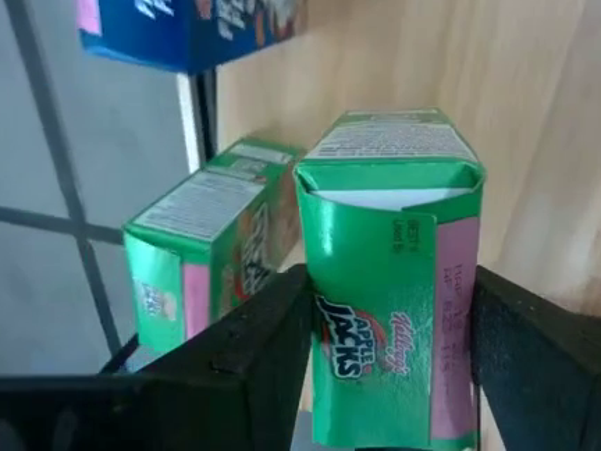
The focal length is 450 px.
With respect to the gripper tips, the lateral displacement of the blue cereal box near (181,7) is 6.3 cm to the left.
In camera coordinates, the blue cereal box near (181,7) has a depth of 14.1 cm.
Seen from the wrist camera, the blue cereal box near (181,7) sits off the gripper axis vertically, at 6.6 cm up.
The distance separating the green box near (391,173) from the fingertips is 3.2 cm.
